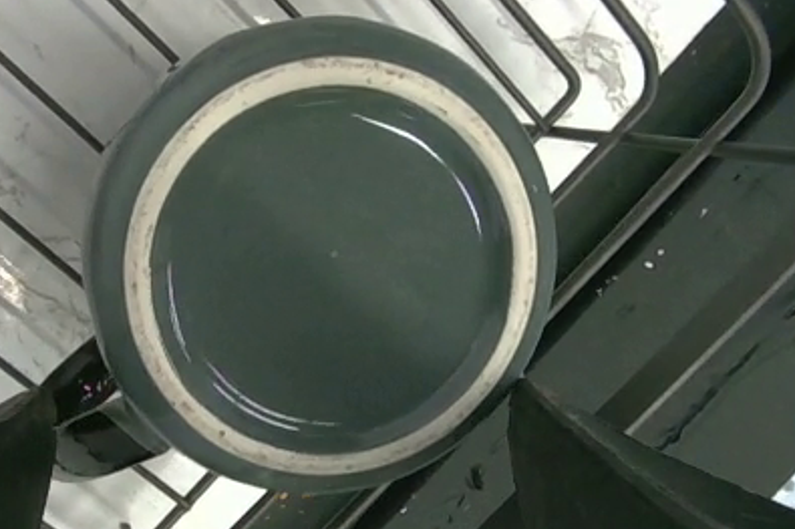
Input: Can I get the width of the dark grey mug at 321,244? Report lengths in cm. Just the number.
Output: 7.9
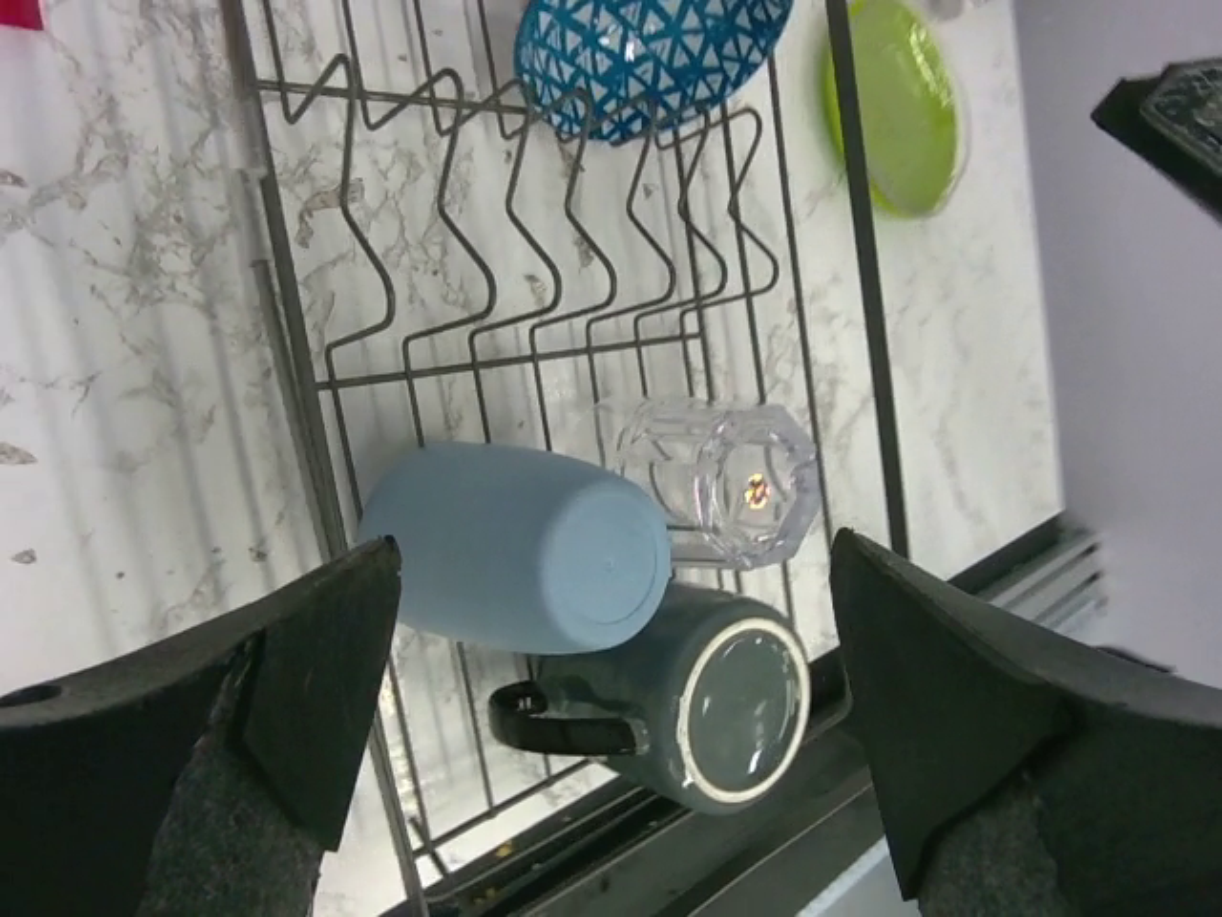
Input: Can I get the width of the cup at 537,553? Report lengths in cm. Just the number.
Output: 6.6
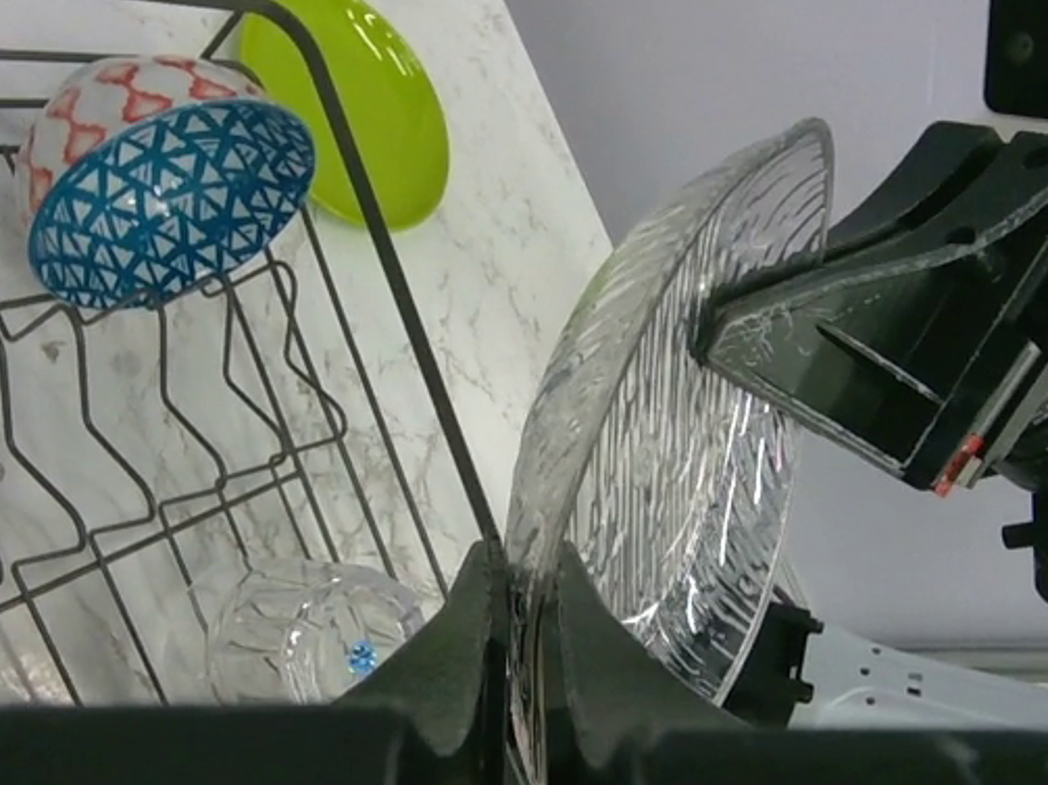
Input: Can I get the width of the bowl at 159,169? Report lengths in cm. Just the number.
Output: 11.3
